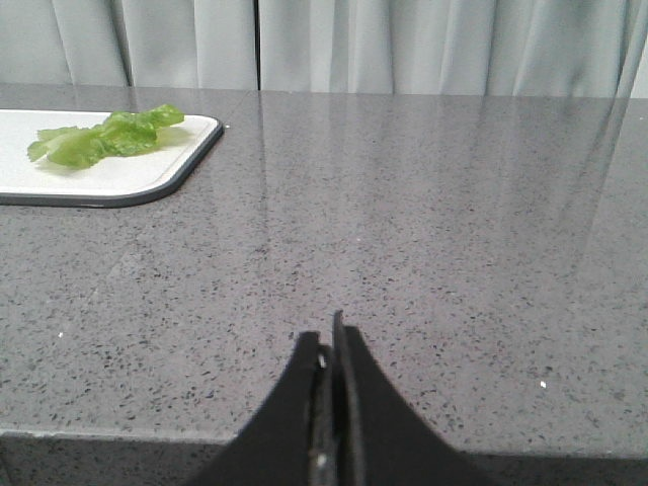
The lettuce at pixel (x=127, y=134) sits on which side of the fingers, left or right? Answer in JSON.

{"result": "left"}

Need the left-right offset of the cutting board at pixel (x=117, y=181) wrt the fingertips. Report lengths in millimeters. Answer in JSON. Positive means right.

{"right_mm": -166}

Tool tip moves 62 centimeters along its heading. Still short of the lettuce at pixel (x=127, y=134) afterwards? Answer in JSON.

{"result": false}

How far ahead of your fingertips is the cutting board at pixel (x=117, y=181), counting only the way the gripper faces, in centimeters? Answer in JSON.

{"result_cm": 28.7}

